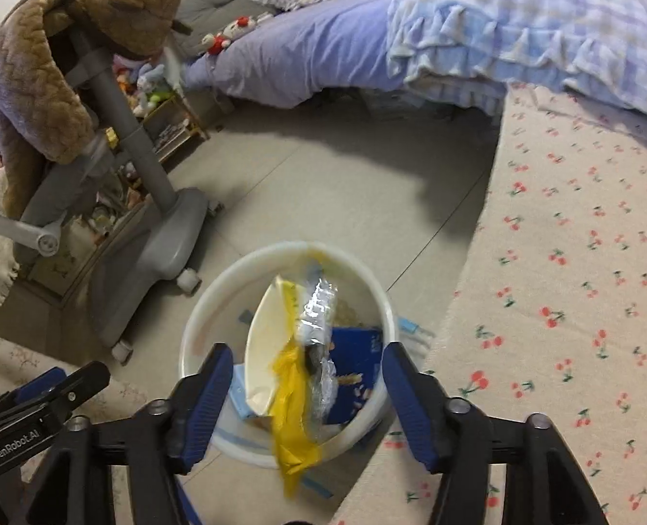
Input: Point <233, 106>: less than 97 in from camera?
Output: Yep.
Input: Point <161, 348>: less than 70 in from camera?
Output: Yep.
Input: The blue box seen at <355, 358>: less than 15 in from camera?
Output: Yep.
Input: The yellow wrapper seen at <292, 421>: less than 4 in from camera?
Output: Nope.
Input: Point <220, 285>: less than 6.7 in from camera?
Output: Nope.
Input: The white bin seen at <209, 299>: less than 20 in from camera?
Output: Yep.
